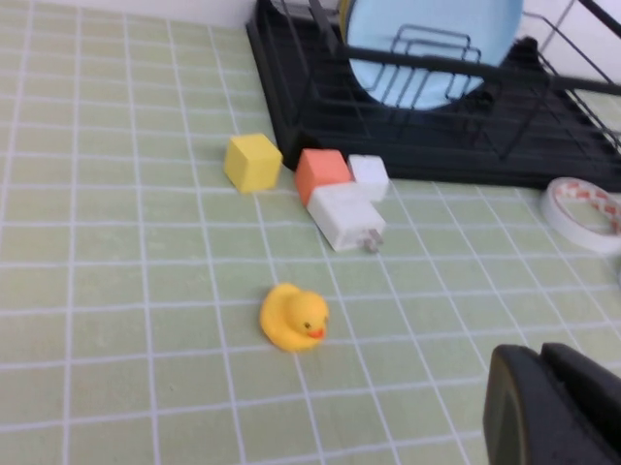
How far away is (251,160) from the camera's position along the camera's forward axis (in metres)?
0.483

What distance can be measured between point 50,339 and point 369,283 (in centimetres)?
23.3

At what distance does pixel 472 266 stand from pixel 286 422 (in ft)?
0.766

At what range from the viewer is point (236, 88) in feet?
2.046

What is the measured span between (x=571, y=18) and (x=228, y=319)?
2.277ft

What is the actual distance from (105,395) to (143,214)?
158 mm

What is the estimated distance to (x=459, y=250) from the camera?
0.523 m

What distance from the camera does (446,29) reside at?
0.650m

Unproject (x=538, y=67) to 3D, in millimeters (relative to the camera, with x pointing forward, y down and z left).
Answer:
(813, -240, -318)

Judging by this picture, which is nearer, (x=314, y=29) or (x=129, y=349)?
(x=129, y=349)

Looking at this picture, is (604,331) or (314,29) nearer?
(604,331)

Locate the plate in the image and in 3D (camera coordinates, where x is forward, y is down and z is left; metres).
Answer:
(437, 40), at (0.652, -0.223, -0.144)

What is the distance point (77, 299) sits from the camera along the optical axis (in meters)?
0.389

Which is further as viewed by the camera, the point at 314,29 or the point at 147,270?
the point at 314,29

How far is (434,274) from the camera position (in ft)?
1.615

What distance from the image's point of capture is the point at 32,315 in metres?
0.373

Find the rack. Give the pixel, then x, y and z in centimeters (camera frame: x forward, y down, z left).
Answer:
(456, 145), at (60.9, -9.9, -15.5)

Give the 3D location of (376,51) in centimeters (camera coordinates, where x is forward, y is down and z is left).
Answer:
(47.8, -15.4, -5.7)

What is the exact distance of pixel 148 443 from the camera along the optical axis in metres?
0.333
